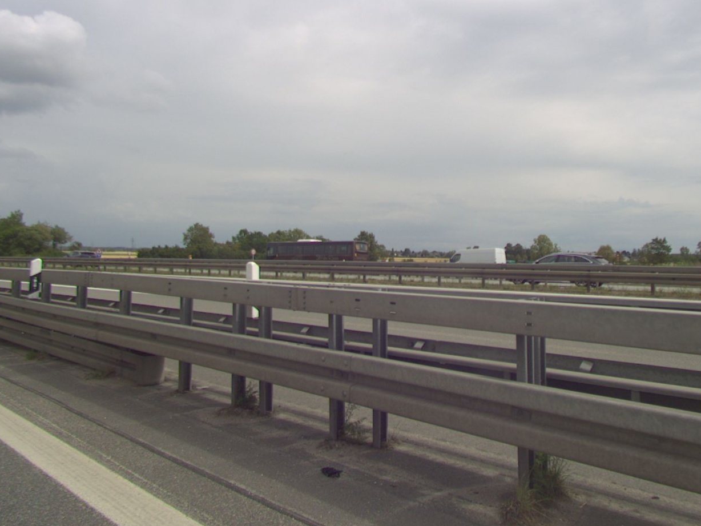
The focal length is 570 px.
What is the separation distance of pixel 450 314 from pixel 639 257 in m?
12.9

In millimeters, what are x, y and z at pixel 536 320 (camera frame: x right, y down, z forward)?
(3896, 1163, 11665)

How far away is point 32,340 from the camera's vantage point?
8670mm

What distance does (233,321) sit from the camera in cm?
1221

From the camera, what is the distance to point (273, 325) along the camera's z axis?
11.3m

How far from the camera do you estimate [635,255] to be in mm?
22214

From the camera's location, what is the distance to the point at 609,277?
697 inches

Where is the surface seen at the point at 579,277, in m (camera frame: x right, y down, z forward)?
(7.58, 0.46, 18.34)

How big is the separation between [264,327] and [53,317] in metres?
4.25

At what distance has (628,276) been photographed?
17.2 metres

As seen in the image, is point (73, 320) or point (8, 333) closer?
point (73, 320)

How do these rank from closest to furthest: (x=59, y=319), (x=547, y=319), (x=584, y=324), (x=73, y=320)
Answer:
1. (x=73, y=320)
2. (x=59, y=319)
3. (x=584, y=324)
4. (x=547, y=319)

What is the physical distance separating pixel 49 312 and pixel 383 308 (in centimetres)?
834

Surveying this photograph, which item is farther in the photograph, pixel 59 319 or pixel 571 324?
pixel 571 324

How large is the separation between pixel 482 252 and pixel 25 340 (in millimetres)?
40439

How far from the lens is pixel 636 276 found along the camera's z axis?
56.0ft

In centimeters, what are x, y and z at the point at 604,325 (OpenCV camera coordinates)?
(493, 119, 1074)

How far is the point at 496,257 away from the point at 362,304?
31639 mm

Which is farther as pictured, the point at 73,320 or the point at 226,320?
the point at 226,320

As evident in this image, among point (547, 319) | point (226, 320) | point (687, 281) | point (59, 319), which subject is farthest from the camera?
point (687, 281)

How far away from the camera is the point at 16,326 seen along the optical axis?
878cm

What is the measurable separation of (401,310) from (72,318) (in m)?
8.40

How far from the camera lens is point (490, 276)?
67.5 feet
